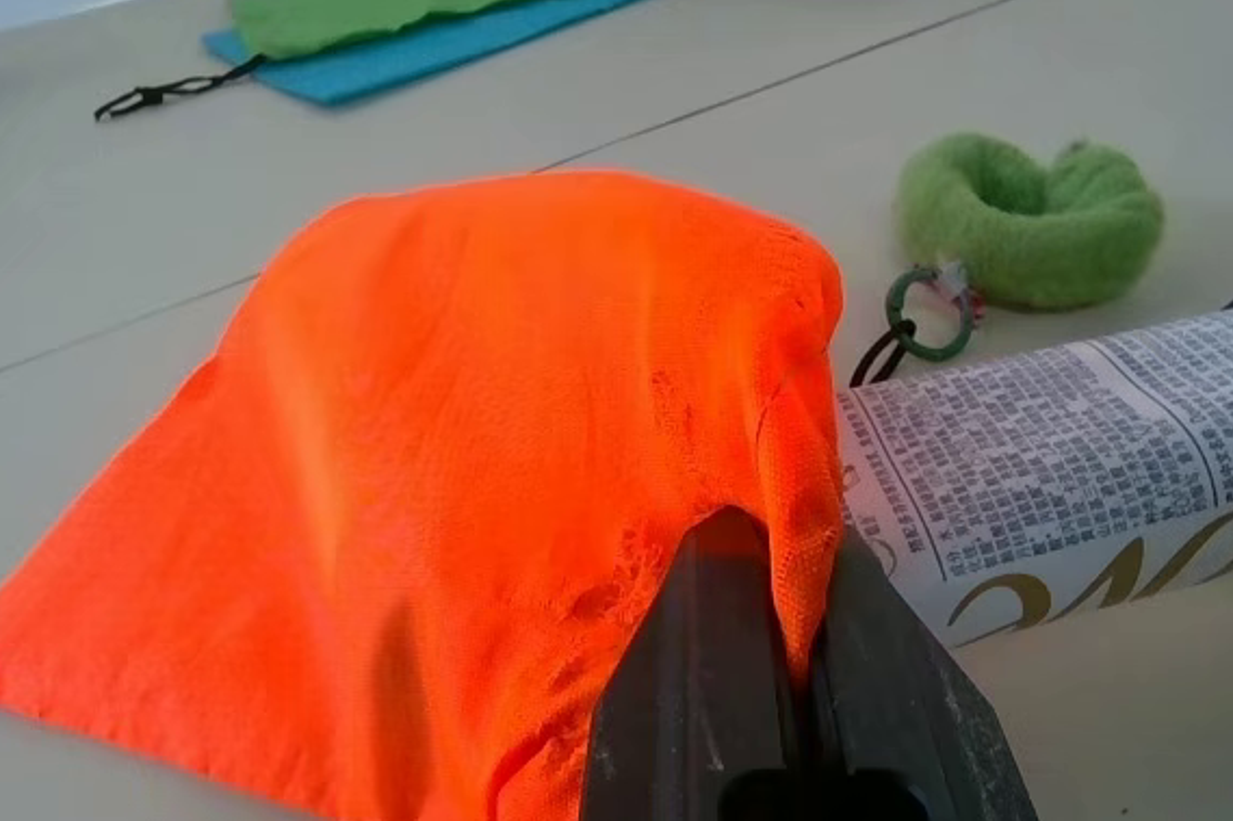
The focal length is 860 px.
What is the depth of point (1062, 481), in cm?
11.0
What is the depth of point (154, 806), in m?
0.128
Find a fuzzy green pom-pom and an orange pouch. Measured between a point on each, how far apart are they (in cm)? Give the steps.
Fuzzy green pom-pom: pixel (1056, 237), depth ≈ 20.0 cm
Orange pouch: pixel (352, 590), depth ≈ 13.0 cm
Difference across the image ≈ 15.7 cm
Depth difference = 20.0 − 13.0 = 7.0 cm
Distance = √(difference across the image² + depth difference²) = √(15.7² + 7.0²) = 17.2 cm
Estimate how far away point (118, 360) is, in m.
0.226
